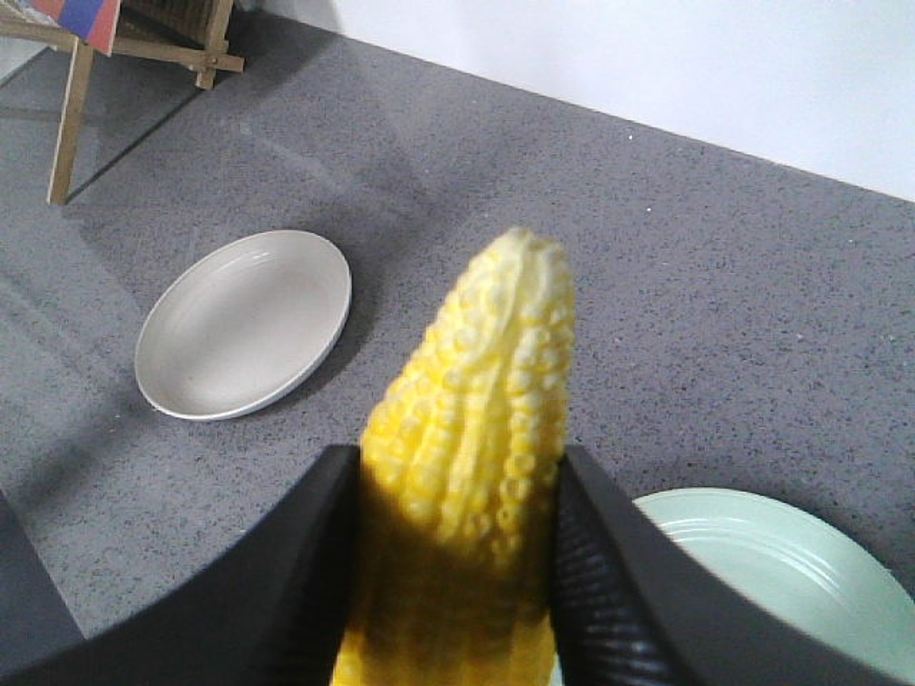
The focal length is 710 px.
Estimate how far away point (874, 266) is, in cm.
47.0
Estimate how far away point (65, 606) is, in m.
0.498
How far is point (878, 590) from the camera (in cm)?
33.8
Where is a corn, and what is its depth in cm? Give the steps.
Location: (465, 435)
Edges: (362, 453), (555, 464)
Apparent span = √((555 − 362)² + (464 − 453)²) = 193 px
Physical span ≈ 2.9 cm
Depth = focal length × physical span / apparent span = 710 × 2.9 / 193 = 10.7 cm
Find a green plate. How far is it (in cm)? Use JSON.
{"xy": [798, 568], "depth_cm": 36.2}
